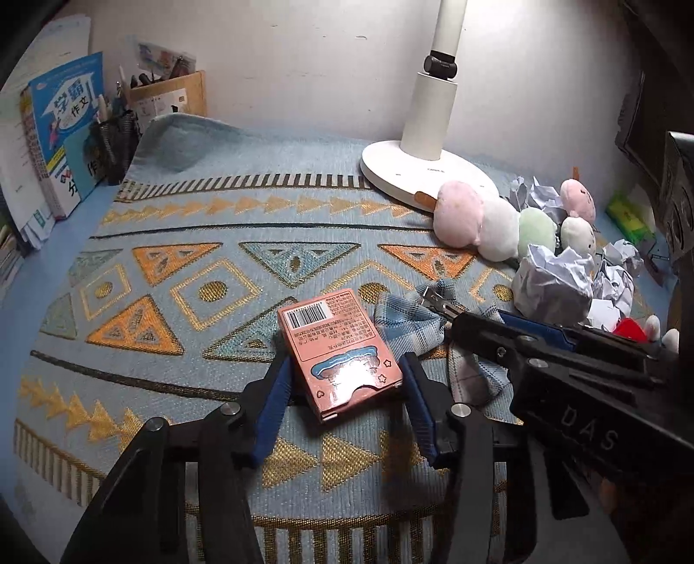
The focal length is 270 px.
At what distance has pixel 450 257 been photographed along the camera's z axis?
18.9 cm

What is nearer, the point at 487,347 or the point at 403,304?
the point at 487,347

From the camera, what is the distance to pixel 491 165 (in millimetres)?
334

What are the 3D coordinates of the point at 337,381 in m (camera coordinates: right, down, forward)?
(-0.003, 0.036, 0.102)

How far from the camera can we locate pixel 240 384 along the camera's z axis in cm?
11.7

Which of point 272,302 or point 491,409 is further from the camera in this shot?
point 272,302

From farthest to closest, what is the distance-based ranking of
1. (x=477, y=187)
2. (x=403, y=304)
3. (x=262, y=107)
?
(x=262, y=107), (x=477, y=187), (x=403, y=304)

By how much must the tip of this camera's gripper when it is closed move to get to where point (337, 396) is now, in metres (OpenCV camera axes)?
(-0.002, 0.007, -0.032)

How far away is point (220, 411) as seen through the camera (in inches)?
2.89

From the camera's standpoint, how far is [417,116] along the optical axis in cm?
23.4

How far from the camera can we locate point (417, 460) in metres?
0.10

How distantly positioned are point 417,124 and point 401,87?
0.08m

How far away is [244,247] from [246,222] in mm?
30

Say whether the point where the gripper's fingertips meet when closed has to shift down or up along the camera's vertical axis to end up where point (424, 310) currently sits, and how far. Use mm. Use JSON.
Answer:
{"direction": "up", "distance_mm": 23}

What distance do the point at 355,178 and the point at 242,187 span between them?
0.11m

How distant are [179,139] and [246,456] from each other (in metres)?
0.30

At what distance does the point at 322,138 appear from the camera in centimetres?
30.5

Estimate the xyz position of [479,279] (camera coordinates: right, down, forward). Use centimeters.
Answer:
(9.8, -0.7, 17.7)

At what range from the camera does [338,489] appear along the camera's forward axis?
0.09m

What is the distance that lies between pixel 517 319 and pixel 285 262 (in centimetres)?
14.6

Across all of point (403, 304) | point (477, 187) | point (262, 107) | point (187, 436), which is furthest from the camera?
point (262, 107)

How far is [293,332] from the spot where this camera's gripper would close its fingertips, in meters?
0.03

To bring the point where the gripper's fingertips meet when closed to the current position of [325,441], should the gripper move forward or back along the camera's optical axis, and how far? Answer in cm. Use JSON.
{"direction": "back", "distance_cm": 2.6}

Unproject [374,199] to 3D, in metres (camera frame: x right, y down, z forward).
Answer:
(0.027, -0.080, 0.226)

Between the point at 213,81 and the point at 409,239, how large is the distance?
1.010ft

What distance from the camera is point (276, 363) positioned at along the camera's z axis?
106 mm
